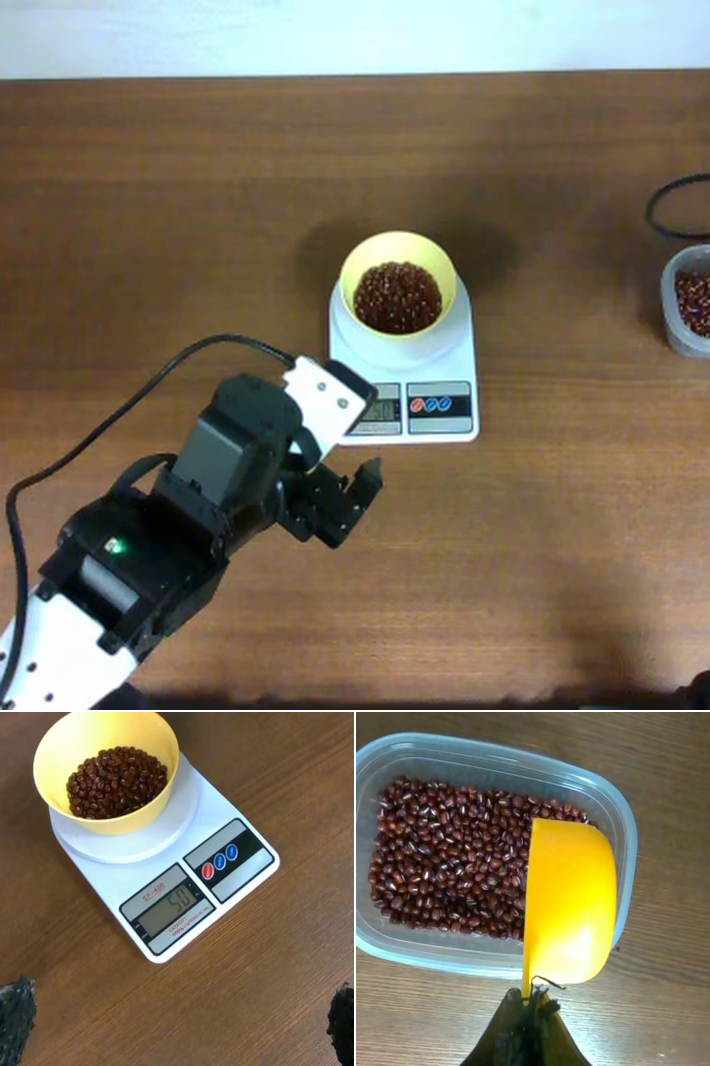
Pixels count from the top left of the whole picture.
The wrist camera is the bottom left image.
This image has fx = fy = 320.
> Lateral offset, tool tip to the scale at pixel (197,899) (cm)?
Right by 0.9 centimeters
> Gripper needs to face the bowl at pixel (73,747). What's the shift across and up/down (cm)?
Left by 10.5 centimeters, up by 6.1 centimeters
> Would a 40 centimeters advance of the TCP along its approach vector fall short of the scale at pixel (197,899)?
No
